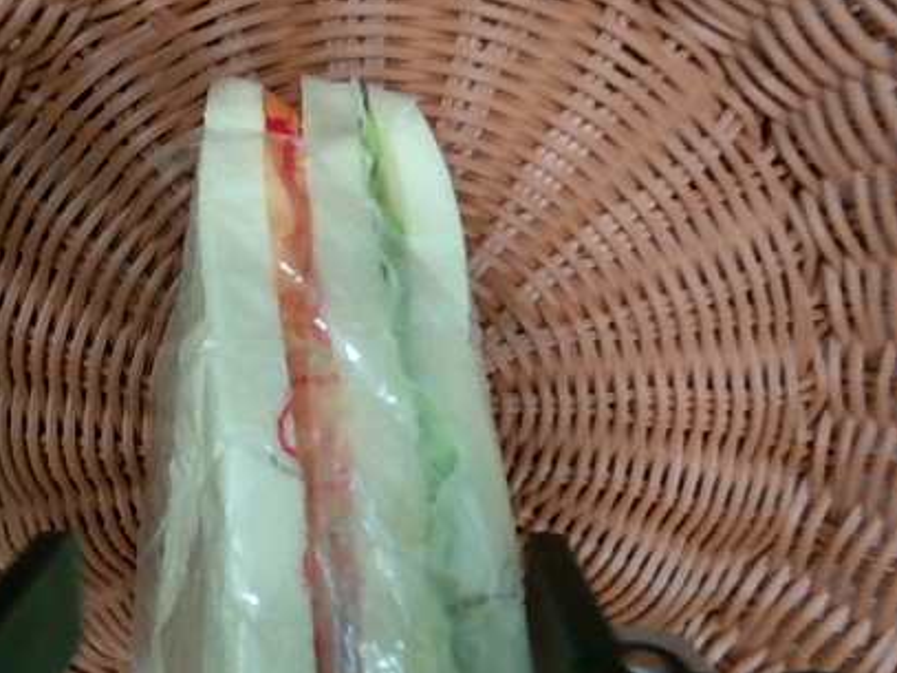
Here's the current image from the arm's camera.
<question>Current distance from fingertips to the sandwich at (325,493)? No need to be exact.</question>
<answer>About 4 centimetres</answer>
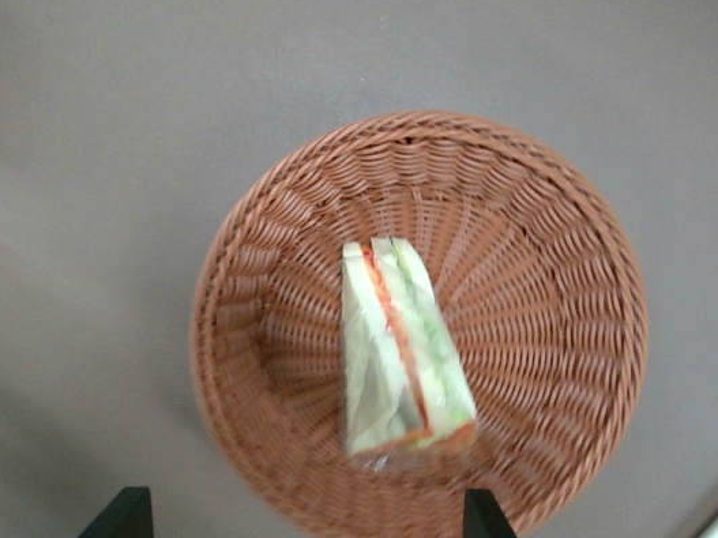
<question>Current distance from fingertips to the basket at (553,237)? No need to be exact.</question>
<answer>About 27 centimetres</answer>
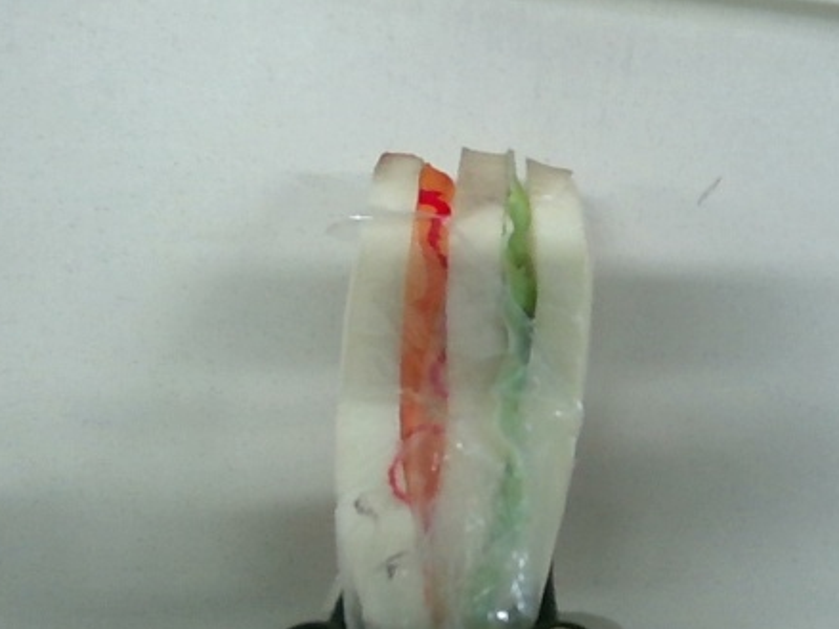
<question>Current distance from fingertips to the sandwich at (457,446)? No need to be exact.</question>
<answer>About 5 centimetres</answer>
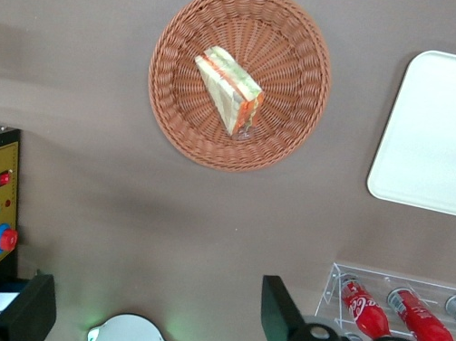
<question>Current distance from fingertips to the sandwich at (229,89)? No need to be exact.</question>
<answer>About 40 centimetres</answer>
